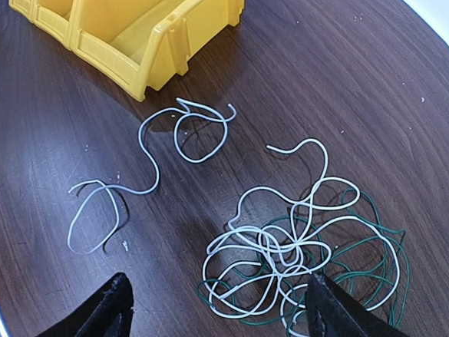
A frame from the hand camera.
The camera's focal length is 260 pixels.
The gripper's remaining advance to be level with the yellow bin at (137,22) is 257 mm.
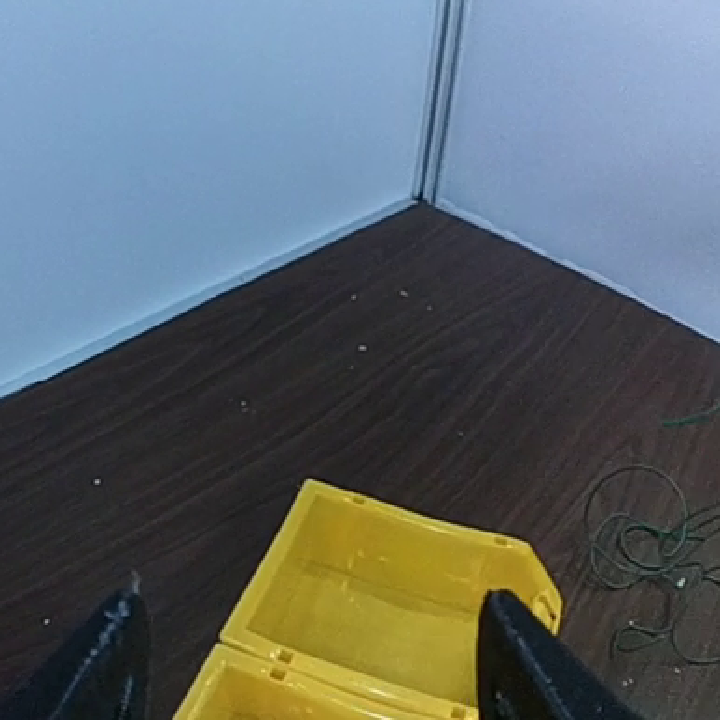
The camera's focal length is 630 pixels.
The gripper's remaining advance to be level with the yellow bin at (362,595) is 206 mm.
